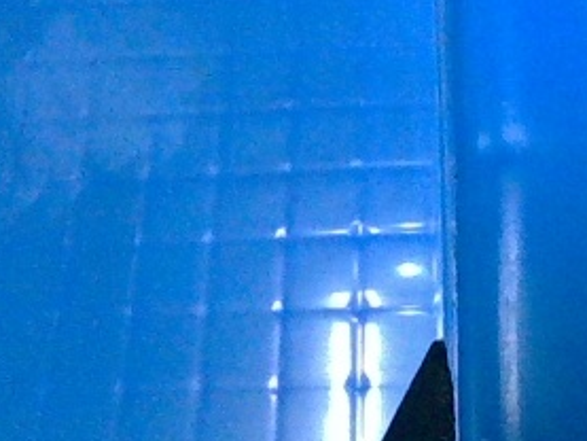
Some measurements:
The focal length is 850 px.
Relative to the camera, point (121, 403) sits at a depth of 24 cm.
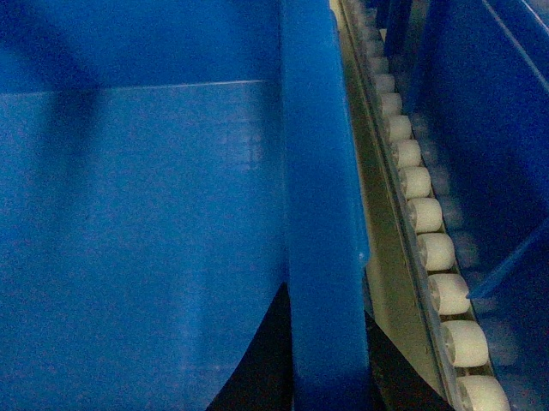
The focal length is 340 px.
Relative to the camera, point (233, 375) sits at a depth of 7 cm.
